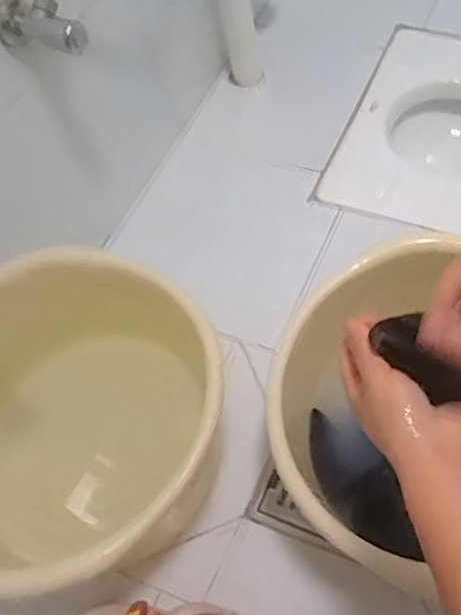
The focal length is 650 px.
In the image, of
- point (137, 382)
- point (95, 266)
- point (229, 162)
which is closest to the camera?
point (95, 266)

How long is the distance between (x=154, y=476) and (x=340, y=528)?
1.013ft

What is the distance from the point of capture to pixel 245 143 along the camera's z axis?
1.041 m

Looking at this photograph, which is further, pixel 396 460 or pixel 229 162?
pixel 229 162

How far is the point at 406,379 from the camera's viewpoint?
0.397 metres

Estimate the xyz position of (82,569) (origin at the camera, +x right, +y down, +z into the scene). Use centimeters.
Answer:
(-11.7, 21.4, 56.7)

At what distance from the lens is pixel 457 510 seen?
1.139 feet

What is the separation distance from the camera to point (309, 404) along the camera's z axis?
750mm

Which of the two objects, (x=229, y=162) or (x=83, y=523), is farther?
(x=229, y=162)

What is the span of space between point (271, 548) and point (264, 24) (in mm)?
885

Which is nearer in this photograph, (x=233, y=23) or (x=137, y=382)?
(x=137, y=382)

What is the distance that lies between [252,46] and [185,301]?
2.031 ft

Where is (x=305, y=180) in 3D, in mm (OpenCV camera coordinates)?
(122, -202, 1017)

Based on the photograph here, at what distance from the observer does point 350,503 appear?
702 millimetres

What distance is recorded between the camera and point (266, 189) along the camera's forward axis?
1.015 meters

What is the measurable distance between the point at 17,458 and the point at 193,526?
0.211m

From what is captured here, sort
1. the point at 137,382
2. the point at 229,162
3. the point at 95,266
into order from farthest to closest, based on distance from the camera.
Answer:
the point at 229,162 → the point at 137,382 → the point at 95,266

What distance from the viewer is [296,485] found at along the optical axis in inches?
23.25

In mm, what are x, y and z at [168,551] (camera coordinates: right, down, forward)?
(-65, 276, 767)

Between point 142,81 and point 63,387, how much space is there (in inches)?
18.04

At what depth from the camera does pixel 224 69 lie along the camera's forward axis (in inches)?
43.51

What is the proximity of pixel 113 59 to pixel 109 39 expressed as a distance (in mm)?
26

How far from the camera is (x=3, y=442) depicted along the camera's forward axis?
0.777m
